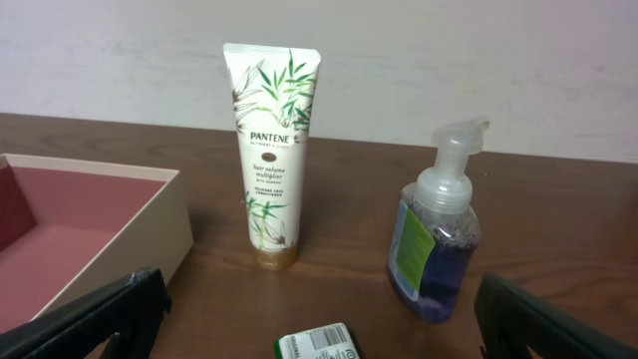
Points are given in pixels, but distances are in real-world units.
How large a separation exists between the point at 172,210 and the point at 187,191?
15.0 cm

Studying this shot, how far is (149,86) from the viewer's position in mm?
603

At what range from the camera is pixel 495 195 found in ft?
1.55

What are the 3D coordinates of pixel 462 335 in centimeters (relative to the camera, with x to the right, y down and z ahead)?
(12.4, 13.4, 27.4)

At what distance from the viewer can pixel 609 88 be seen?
53.3cm

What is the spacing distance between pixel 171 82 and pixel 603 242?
0.70m

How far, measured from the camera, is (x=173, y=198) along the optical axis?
0.998 feet

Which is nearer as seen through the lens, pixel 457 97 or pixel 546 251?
pixel 546 251

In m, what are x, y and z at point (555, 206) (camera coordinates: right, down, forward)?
(0.340, 0.041, 0.454)

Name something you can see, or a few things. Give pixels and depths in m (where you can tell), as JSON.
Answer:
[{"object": "white Pantene tube", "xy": [269, 150], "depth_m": 0.267}, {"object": "small green-and-white carton", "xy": [319, 346]}]

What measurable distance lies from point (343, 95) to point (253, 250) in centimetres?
33.9

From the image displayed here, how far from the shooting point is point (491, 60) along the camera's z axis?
0.53 m

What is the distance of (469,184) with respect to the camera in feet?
0.80

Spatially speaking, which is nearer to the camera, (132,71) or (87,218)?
(87,218)

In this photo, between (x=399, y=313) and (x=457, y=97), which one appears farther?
(x=457, y=97)

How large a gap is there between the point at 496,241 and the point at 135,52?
2.117 ft

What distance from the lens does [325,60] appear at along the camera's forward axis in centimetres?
54.8

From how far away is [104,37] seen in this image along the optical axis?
565 mm
